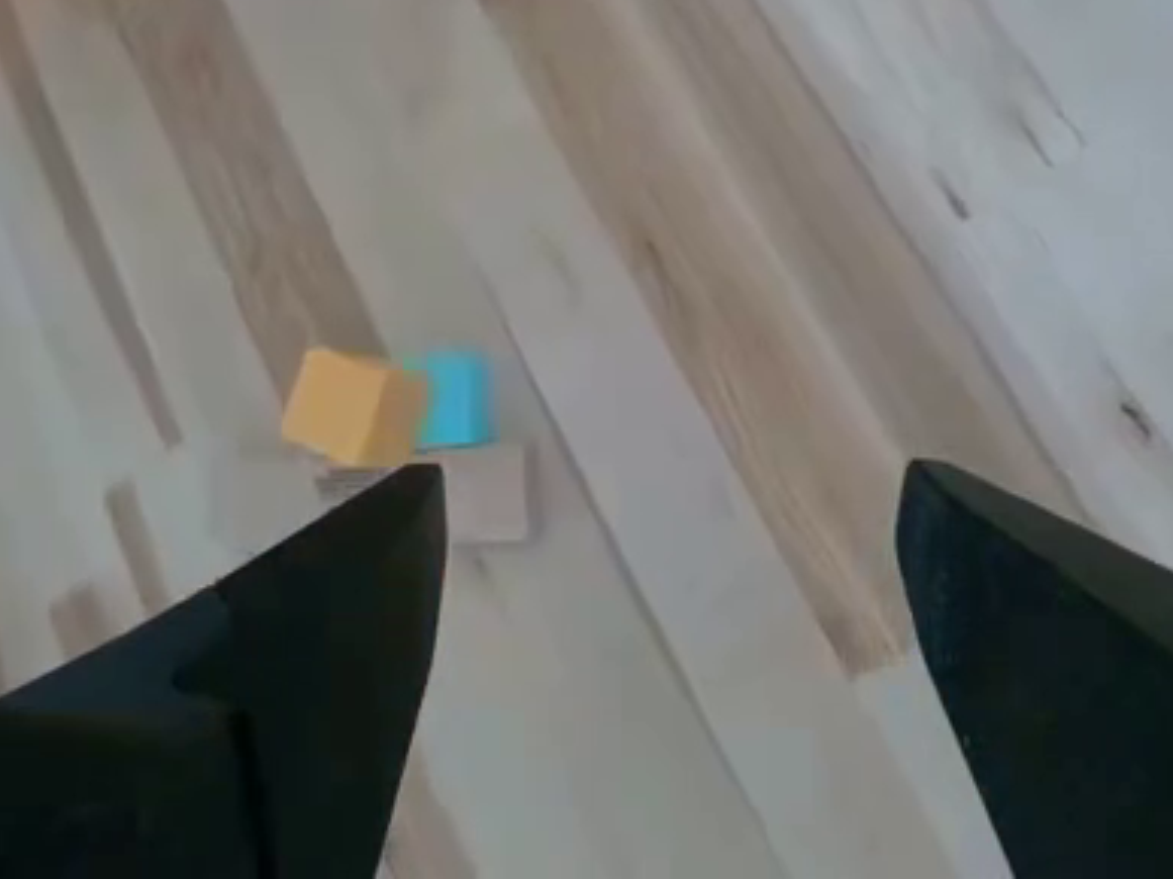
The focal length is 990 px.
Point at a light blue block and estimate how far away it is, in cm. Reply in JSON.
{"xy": [456, 368], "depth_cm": 31.9}
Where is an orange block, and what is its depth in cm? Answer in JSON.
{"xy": [353, 413], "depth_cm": 29.3}
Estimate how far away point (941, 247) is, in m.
0.284
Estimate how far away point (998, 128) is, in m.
0.281
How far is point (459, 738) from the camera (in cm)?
32.0
